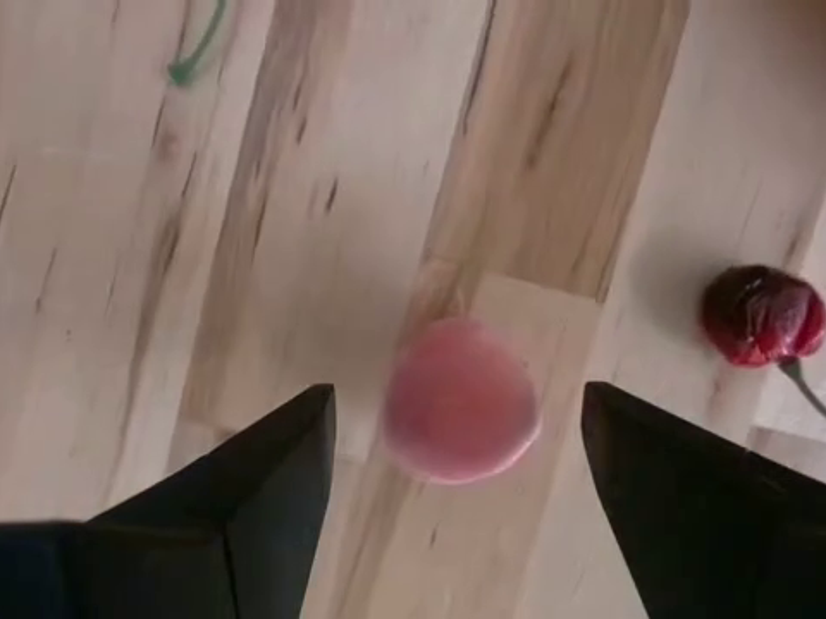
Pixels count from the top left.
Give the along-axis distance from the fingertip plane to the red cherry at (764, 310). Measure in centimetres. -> 1.5
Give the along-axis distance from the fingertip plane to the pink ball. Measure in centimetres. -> 0.5
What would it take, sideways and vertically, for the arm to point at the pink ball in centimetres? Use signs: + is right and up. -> 0.1, -0.7
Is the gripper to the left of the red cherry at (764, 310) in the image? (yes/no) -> yes
